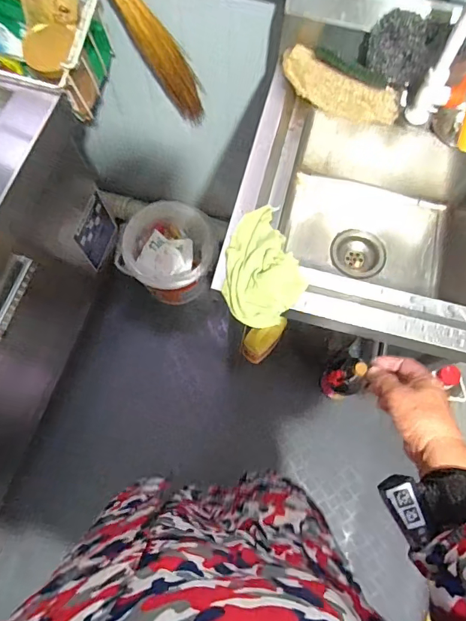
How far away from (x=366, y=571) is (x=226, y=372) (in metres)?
0.671

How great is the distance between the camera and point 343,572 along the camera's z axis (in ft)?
1.887

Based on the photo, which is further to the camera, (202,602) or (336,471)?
(336,471)

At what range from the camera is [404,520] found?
40.0 cm

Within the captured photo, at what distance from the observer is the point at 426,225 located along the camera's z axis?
35.55 inches

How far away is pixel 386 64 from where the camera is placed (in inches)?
26.69

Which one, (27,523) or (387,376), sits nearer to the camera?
(387,376)

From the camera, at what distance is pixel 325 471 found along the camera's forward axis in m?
1.255

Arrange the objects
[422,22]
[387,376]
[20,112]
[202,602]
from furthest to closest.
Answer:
[20,112] → [422,22] → [387,376] → [202,602]

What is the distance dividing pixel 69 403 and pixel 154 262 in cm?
48.5

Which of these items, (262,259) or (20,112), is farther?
(20,112)

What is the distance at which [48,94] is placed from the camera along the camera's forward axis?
751mm

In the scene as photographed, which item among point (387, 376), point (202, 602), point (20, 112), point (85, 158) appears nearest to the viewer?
point (202, 602)

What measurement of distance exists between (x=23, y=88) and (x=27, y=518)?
3.543 ft

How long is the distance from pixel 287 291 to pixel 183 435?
33.52 inches

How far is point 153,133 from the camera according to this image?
3.878 feet

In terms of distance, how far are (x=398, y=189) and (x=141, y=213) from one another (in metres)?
0.718

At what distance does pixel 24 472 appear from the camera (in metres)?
1.198

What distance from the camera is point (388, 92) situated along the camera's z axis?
2.359 feet

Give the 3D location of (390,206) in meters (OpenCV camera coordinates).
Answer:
(0.345, -0.227, 0.939)

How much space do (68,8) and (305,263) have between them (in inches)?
25.61

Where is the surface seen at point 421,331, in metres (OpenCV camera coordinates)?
(0.274, 0.030, 0.622)

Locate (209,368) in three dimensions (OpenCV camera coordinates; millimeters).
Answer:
(-75, 185, 1357)
